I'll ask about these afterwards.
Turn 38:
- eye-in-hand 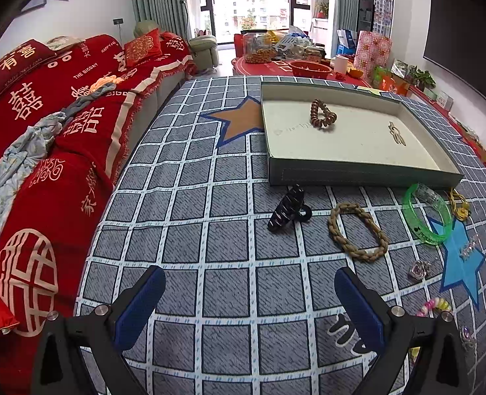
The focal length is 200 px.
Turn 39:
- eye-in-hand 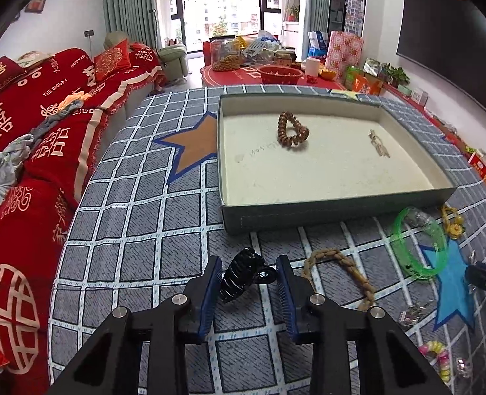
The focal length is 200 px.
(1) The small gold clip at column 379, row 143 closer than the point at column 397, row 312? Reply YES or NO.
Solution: NO
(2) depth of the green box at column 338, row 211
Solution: Looks like 0.146 m.
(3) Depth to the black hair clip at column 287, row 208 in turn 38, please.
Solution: Estimated at 0.155 m.
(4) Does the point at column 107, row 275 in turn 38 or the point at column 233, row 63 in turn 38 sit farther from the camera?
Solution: The point at column 233, row 63 in turn 38 lies farther out.
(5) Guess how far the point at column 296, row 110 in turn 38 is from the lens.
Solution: Maybe 0.288 m.
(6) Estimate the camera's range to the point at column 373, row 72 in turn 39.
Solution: Around 1.783 m.
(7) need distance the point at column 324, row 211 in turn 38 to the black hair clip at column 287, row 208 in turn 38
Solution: Somewhere around 0.042 m.
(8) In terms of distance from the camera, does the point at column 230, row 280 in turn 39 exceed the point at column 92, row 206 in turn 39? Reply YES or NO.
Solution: NO
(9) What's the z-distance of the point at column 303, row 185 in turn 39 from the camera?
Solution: I'd say 0.186 m.
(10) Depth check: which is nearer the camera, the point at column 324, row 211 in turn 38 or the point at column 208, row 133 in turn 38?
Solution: I'd say the point at column 324, row 211 in turn 38.
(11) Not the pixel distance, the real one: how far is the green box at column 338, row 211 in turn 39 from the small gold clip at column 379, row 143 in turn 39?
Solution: Looks like 0.176 m.
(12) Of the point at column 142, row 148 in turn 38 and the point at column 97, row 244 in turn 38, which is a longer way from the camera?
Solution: It would be the point at column 142, row 148 in turn 38.
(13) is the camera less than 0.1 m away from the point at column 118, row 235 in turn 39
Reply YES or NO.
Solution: NO
